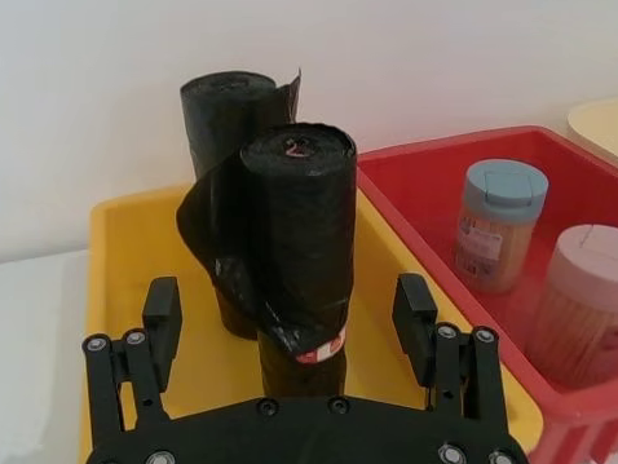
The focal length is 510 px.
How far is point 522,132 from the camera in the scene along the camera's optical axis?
0.455 m

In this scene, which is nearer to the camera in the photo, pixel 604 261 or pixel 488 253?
pixel 604 261

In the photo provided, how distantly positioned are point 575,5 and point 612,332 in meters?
0.316

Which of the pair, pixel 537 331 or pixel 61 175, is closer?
pixel 537 331

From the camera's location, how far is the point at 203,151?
0.264 meters

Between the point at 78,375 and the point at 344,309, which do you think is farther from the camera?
the point at 78,375

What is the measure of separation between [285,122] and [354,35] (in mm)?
178

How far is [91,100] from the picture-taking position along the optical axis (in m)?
0.374

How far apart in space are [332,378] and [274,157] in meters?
0.118

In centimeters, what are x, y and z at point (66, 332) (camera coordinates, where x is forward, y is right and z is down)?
(35.8, -17.6, 7.3)

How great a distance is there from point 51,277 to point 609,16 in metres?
0.543

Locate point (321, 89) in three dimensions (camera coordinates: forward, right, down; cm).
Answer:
(42.1, 1.0, -11.7)

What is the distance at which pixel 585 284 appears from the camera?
0.276 meters

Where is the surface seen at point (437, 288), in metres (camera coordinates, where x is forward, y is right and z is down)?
(0.278, 0.069, 0.031)

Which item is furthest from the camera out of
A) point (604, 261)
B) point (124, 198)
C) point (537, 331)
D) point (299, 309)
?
point (124, 198)

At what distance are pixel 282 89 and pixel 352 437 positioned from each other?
0.191 m

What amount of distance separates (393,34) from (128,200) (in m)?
0.248

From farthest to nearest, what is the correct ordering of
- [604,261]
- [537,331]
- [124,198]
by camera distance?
1. [124,198]
2. [537,331]
3. [604,261]

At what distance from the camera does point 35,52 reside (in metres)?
0.344

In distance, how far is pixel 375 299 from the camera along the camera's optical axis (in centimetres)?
34.6

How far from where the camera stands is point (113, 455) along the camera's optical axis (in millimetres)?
103

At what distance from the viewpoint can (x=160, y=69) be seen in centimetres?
37.6

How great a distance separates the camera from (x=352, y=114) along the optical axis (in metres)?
0.443
